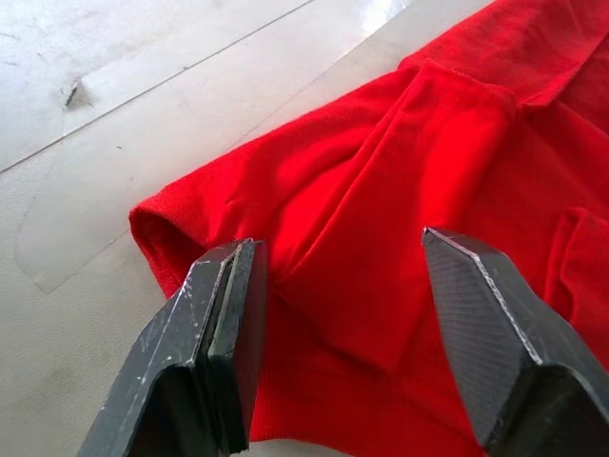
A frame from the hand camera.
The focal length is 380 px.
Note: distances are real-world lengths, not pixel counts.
> Find the distance between point x=422, y=226 and point x=225, y=108. A rough figure will do. Answer in a sentence.
A straight line from point x=422, y=226 to point x=225, y=108 would be 86 mm long.
> Please report the distance between the lens and point x=434, y=23. A rough figure will do. Answer in a sentence.
The estimated depth of point x=434, y=23 from the camera is 220 mm.
> Compute the depth of point x=158, y=233 in camera coordinates. A rough figure will do. Answer in a sentence.
In camera coordinates, point x=158, y=233 has a depth of 99 mm.
> i need the depth for point x=579, y=161
A rough figure will do. Answer in a sentence.
Measured from the camera, point x=579, y=161 is 164 mm away.
> When you look at this photo, can you tell me which of the two, point x=225, y=108 or point x=75, y=198, is positioned farther away from the camera that took it? Answer in a sentence.
Between point x=75, y=198 and point x=225, y=108, the one that lies farther from the camera is point x=225, y=108.
